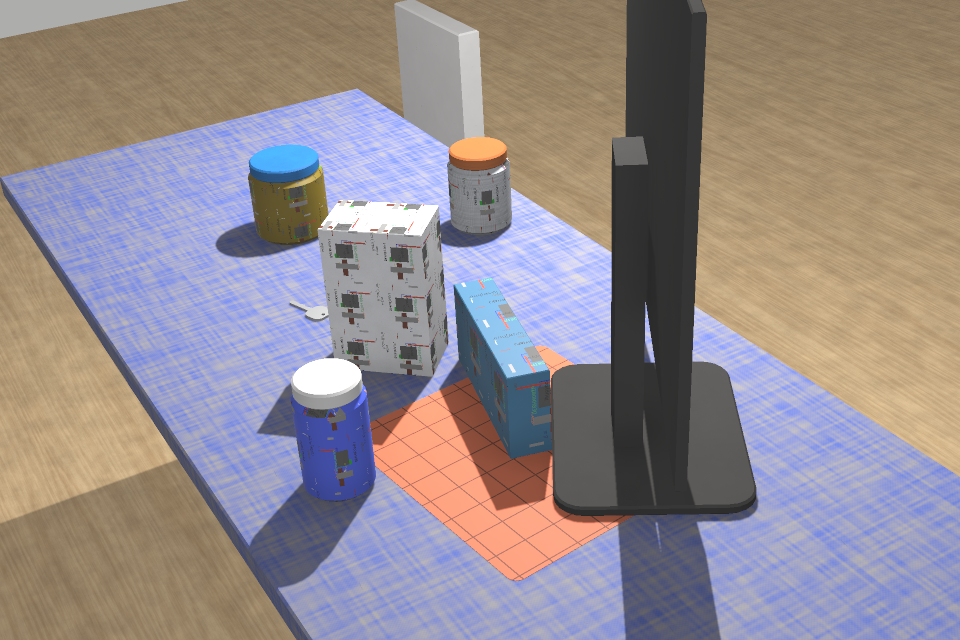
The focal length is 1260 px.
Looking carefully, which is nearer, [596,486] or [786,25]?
[596,486]

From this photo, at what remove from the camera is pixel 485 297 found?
1.196 metres

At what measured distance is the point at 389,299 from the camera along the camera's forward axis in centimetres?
120.4

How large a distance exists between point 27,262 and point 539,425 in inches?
102.68

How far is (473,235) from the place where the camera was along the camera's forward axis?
58.97 inches

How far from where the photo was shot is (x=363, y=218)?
3.925 feet

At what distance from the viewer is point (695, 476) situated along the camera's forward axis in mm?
1070

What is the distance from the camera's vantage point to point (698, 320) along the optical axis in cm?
130.7

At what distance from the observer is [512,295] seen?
1.371 metres

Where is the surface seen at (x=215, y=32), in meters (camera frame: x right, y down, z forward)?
(-1.051, -1.142, 5.010)

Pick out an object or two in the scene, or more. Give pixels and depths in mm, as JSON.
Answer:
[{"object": "key", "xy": [313, 312], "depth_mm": 1355}, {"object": "monitor", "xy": [660, 276], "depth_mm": 904}]

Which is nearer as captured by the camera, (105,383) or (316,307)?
(316,307)

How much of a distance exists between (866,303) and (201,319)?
2.022 m

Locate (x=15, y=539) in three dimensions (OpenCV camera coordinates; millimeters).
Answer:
(-881, 417, 2394)

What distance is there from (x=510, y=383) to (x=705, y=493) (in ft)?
0.614

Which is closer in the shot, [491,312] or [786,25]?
[491,312]

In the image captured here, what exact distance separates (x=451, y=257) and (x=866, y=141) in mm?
2656

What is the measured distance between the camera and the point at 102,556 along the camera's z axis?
2.339m
